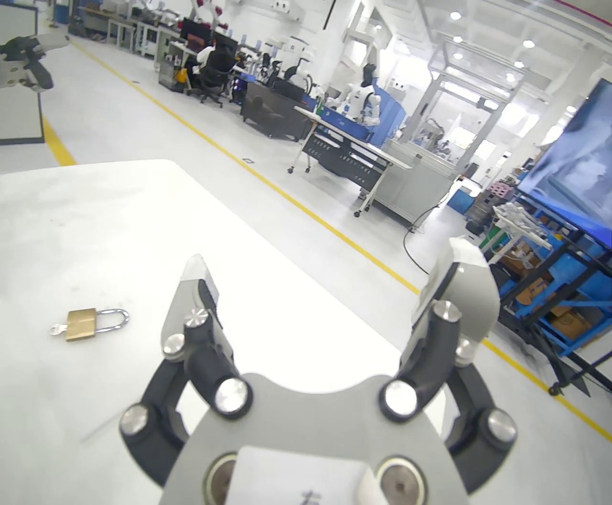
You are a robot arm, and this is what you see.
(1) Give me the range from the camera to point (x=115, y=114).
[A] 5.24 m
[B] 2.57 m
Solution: [B] 2.57 m
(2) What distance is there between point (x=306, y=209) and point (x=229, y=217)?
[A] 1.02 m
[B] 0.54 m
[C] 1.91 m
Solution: [C] 1.91 m
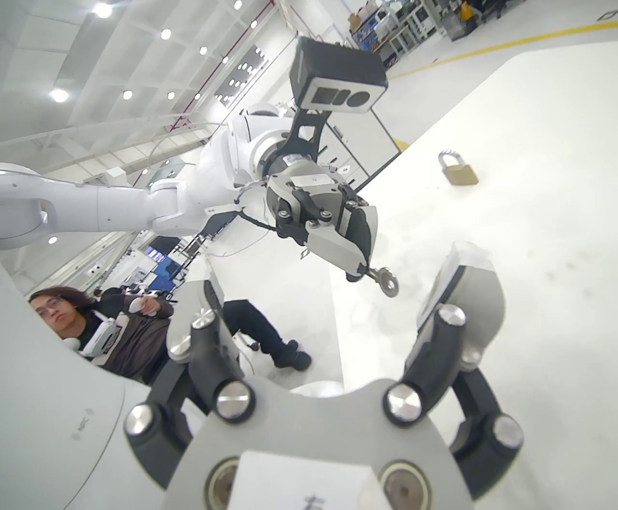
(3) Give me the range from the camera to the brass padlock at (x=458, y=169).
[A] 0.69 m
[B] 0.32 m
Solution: [B] 0.32 m
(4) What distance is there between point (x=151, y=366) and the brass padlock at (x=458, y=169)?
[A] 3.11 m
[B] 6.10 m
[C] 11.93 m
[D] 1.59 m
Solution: [D] 1.59 m
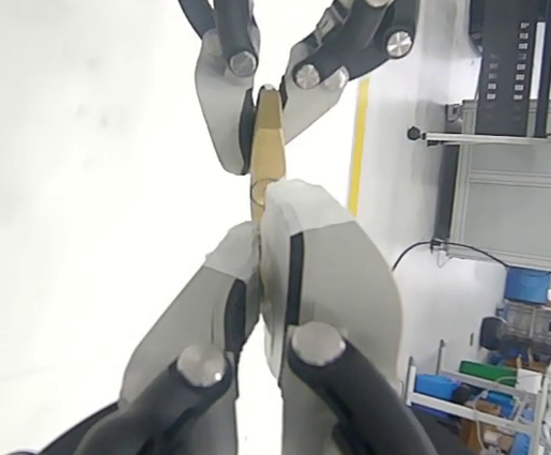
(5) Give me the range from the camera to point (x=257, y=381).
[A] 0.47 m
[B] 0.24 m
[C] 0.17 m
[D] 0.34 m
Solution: [A] 0.47 m
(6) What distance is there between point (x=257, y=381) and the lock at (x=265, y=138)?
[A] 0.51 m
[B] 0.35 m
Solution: [B] 0.35 m
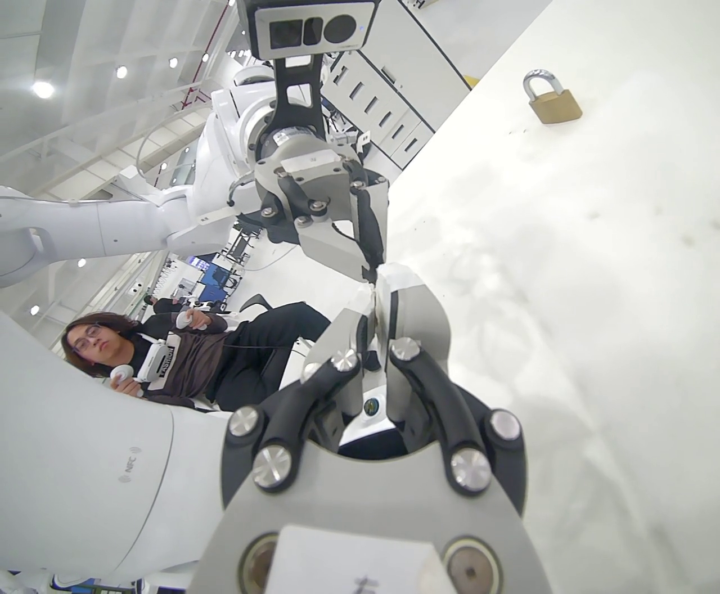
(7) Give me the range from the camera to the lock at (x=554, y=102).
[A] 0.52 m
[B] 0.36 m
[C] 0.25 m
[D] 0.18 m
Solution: [C] 0.25 m
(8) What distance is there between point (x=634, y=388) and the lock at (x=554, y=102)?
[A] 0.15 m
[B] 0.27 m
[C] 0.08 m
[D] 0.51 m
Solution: [B] 0.27 m
